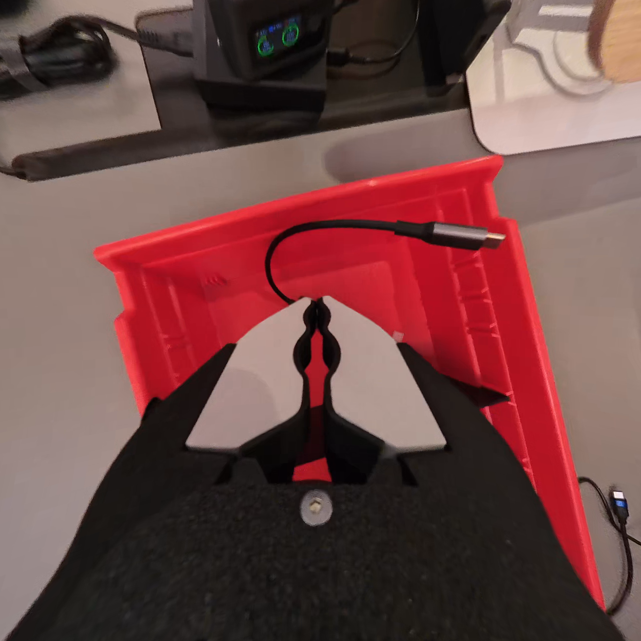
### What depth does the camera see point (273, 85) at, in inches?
The depth of point (273, 85) is 8.1 in.

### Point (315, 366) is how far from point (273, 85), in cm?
The estimated distance from point (315, 366) to point (273, 85) is 22.5 cm.

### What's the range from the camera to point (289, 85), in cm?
The camera sees point (289, 85) at a depth of 20.6 cm.

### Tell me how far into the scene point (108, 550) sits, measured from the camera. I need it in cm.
The camera sees point (108, 550) at a depth of 4.7 cm.

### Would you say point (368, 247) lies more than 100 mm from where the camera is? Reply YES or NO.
YES

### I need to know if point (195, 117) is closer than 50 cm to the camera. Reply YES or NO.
YES

